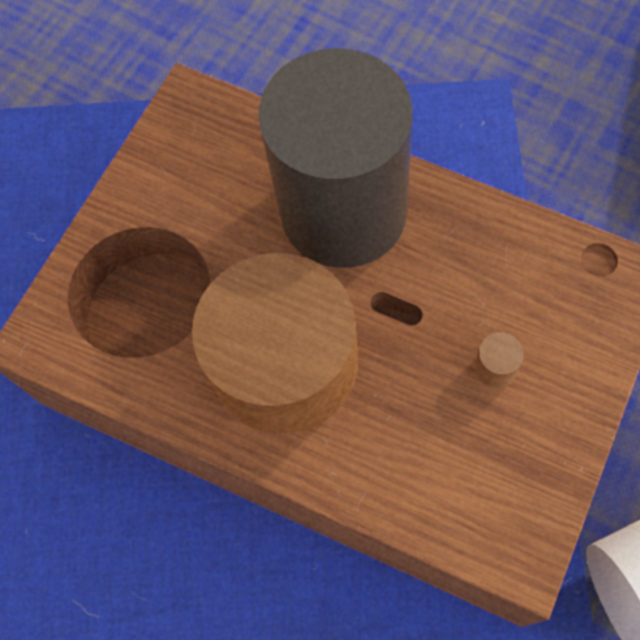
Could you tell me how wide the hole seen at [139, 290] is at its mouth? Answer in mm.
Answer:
51
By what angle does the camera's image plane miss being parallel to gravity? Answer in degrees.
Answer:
69
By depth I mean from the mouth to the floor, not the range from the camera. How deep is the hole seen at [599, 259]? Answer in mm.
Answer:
3
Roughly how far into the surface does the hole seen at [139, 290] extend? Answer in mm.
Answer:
24
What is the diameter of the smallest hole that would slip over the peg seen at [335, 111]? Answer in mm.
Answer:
47
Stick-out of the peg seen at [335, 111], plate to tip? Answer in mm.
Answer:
65
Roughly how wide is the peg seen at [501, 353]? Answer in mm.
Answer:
15
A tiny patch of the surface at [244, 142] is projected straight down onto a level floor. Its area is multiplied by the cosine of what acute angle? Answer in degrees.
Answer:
0
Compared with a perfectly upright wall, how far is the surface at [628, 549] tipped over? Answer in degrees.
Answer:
43
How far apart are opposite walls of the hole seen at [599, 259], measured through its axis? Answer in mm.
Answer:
14
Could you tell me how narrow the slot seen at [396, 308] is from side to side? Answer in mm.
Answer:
8
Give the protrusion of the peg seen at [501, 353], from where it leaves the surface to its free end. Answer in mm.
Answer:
16
